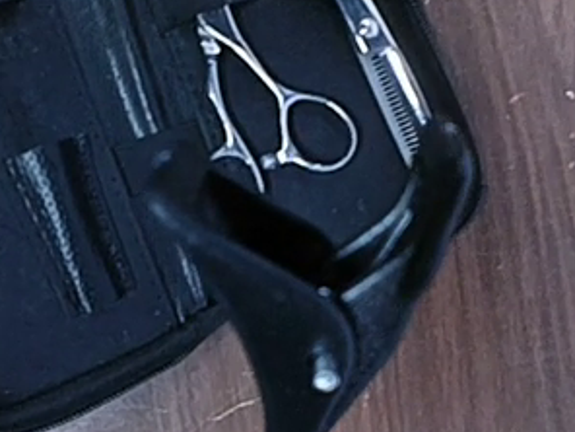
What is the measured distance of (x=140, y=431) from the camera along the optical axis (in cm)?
23.3

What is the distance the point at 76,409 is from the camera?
0.185 m

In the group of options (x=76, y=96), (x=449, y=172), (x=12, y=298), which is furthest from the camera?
(x=76, y=96)

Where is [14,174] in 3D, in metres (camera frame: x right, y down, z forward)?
(-0.083, -0.013, 0.189)

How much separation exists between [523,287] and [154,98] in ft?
0.504

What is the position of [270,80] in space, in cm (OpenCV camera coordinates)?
(-0.5, -4.5, 21.5)

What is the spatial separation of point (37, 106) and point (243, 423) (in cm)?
13.4

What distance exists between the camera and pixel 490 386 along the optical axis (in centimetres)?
24.6

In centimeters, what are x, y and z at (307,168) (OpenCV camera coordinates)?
(0.7, -1.6, 22.0)

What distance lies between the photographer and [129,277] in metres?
0.208

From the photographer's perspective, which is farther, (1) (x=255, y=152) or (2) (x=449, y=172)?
(1) (x=255, y=152)

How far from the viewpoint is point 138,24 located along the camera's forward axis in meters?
0.211

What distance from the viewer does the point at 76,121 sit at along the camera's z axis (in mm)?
203

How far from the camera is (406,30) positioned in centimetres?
21.9

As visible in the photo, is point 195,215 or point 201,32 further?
point 201,32

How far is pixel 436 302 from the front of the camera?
0.240 metres

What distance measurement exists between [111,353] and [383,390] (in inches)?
4.05

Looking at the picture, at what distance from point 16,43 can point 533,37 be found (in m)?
0.186

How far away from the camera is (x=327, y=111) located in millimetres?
220

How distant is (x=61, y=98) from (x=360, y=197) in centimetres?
10.5

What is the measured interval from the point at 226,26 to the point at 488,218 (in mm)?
118

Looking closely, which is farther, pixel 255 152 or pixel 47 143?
pixel 255 152

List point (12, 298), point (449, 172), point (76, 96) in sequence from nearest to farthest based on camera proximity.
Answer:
point (449, 172) → point (12, 298) → point (76, 96)
